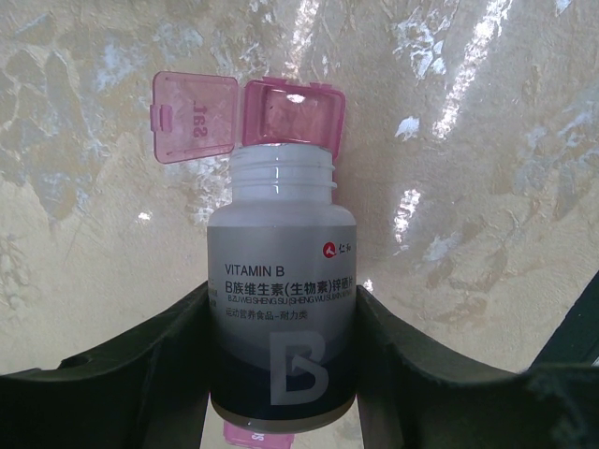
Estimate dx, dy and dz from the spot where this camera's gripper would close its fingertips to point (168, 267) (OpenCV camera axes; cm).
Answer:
(-6.6, -0.3, 4.9)

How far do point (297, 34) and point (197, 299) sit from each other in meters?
0.110

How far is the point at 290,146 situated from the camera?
113 mm

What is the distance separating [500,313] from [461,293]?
2.3 cm

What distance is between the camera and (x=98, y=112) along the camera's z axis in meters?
0.169

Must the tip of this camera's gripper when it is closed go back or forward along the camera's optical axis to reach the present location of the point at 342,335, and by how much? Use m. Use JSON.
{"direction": "back", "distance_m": 0.034}

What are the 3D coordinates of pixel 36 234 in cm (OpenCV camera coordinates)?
(-14.9, 0.4, 20.0)

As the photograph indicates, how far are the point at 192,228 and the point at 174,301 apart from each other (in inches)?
1.91

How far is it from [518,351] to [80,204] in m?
0.242

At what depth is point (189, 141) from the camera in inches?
4.81

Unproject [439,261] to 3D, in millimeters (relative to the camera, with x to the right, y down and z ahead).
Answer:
(65, 16, 176)

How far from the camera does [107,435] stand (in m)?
0.061

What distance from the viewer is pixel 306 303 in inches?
4.19

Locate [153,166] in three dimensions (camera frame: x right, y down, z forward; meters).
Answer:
(-0.074, -0.029, 0.176)

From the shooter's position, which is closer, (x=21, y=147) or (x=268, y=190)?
(x=268, y=190)

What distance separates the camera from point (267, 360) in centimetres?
10.5

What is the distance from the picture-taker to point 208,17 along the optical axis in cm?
14.8

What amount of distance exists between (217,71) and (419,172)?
0.098 meters

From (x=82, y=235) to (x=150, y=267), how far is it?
0.131 ft

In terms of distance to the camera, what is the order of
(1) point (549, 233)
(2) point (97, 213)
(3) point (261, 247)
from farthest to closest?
(2) point (97, 213), (1) point (549, 233), (3) point (261, 247)

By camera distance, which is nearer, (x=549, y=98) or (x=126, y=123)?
(x=549, y=98)

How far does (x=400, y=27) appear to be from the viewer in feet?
0.463

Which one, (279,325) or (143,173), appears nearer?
(279,325)

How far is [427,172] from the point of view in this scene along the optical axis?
161mm

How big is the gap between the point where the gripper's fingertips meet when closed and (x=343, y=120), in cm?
7.5

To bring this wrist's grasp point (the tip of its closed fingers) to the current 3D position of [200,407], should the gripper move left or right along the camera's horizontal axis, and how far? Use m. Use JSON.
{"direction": "left", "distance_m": 0.024}

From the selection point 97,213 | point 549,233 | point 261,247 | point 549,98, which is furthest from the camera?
point 97,213
